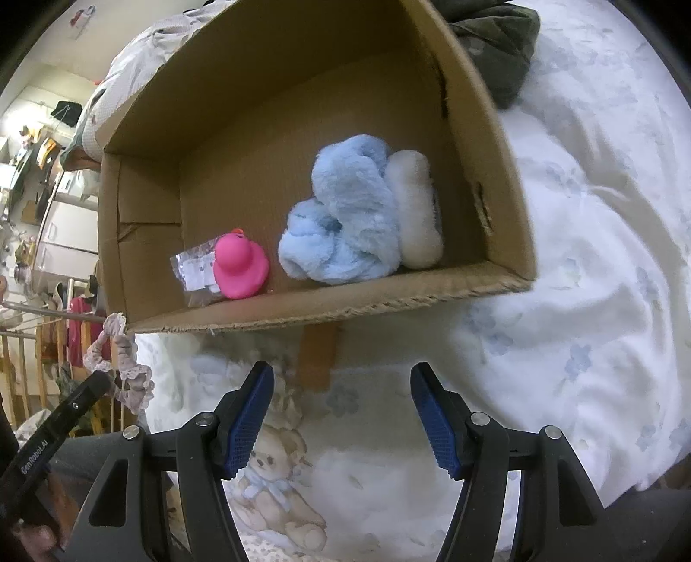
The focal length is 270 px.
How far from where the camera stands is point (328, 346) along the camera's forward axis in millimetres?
170

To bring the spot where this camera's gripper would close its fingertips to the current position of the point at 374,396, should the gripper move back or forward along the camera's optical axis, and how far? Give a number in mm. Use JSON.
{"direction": "forward", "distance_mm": 29}

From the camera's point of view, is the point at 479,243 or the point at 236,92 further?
the point at 236,92

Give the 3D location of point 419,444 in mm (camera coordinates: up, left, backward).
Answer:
(-88, -47, -141)

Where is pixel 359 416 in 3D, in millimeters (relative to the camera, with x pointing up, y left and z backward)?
(-75, -11, -160)

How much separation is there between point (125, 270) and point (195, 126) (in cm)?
15.1

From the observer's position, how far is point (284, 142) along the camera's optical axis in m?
0.181

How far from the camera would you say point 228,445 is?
0.218 feet

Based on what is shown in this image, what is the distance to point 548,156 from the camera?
122mm

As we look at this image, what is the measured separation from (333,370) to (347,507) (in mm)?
107

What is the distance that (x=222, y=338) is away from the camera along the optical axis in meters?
0.213

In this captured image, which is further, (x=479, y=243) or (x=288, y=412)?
(x=288, y=412)

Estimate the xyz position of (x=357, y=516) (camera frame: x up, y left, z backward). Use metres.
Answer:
(-0.157, -0.010, -0.145)

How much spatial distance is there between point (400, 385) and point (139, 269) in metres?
0.248

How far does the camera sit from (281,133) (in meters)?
0.181

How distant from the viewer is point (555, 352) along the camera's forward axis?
107 mm

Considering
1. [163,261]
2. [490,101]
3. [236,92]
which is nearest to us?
[490,101]

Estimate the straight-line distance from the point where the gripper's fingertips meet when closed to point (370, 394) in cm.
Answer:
4.1

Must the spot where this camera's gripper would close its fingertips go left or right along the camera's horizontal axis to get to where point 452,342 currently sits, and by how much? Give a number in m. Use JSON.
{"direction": "right", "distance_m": 0.053}

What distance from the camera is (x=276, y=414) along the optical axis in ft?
0.610

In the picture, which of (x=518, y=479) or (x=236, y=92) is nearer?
(x=518, y=479)

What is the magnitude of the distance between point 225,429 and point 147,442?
0.030 metres

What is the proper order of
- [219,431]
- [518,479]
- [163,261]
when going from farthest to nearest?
[163,261] → [518,479] → [219,431]

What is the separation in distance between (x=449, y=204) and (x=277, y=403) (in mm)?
180

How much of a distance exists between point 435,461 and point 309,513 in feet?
0.369

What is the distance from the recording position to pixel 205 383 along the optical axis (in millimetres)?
221

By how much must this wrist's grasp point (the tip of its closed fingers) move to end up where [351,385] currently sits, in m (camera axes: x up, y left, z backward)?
(-0.018, -0.004, -0.035)
